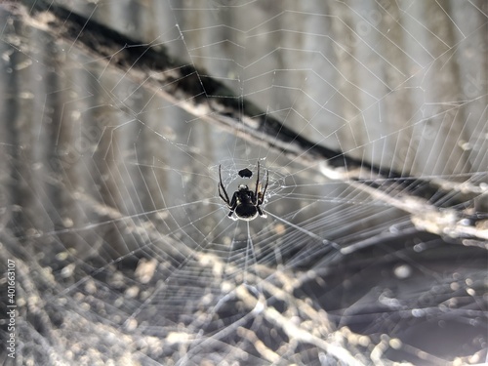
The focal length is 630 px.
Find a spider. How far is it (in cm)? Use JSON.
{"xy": [245, 199], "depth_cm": 18.4}
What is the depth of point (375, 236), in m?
0.182
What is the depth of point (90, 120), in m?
0.187
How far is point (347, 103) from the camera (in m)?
0.181
